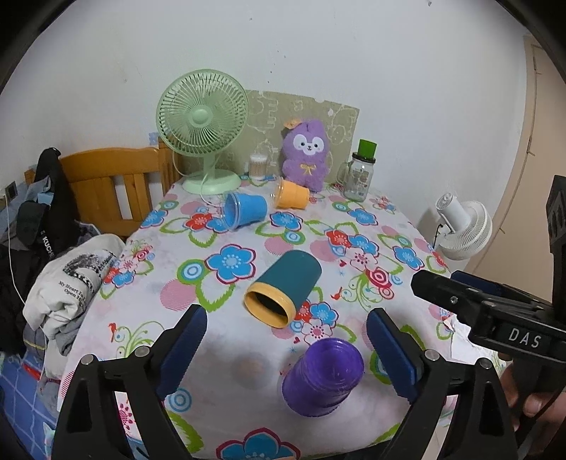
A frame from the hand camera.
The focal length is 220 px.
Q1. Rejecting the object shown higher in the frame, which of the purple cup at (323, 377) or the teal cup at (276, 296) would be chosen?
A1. the purple cup

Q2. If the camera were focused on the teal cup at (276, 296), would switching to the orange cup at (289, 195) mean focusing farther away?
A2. yes

